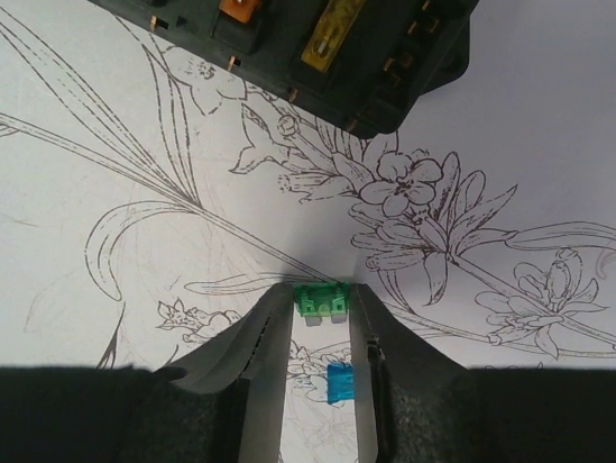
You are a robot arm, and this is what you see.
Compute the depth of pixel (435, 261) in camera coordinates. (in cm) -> 14.3 cm.
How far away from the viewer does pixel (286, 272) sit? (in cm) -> 14.7 cm.
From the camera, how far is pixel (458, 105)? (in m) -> 0.115 m.
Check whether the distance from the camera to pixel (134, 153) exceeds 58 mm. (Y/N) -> Y.
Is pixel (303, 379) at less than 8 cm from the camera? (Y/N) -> N.
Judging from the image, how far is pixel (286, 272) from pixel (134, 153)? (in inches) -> 2.3 in.
